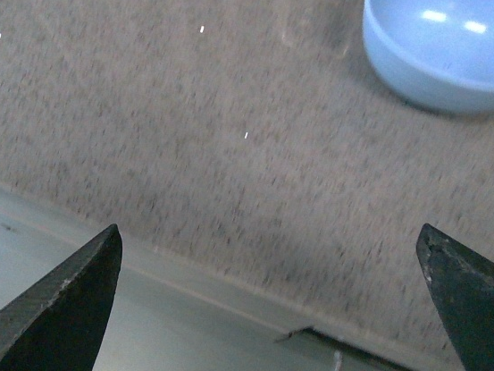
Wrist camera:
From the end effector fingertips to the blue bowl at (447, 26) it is eleven inches.
